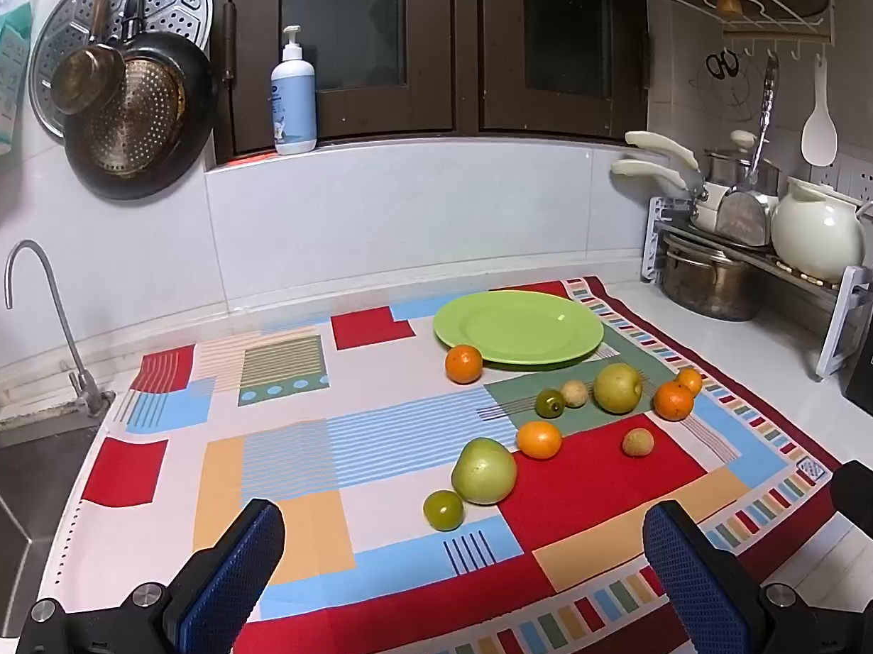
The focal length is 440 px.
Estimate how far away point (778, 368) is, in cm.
49.7
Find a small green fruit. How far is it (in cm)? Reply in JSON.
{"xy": [444, 509], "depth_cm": 29.4}
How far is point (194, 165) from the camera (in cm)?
44.1
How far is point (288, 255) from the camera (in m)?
0.556
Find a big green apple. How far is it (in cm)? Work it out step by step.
Position in the image: (485, 470)
Edges: (471, 502), (500, 444)
Span in the image = √((500 - 471)² + (502 - 444)²) = 65 px
Real span ≈ 4.8 cm
Depth = focal length · real span / span in the image = 440 · 4.8 / 65 = 32.5 cm
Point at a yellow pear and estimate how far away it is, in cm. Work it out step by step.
Position in the image: (618, 387)
Edges: (617, 363), (617, 415)
Span in the image = 415 - 363 = 52 px
Real span ≈ 5.0 cm
Depth = focal length · real span / span in the image = 440 · 5.0 / 52 = 42.3 cm
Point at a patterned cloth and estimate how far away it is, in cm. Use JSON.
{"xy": [299, 458], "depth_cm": 36.8}
